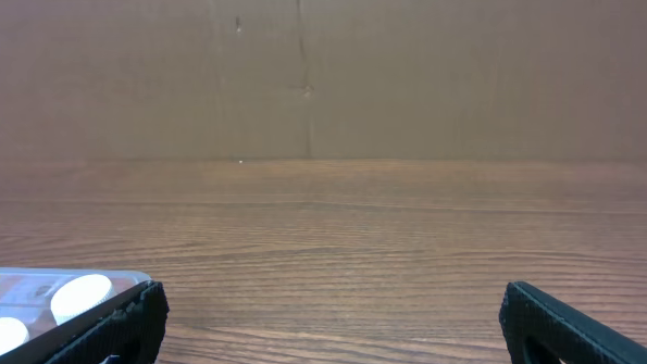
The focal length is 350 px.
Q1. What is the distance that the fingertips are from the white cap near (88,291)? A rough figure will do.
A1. about 7 inches

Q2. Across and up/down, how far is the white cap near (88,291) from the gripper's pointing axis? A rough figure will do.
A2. left 5 inches, down 3 inches

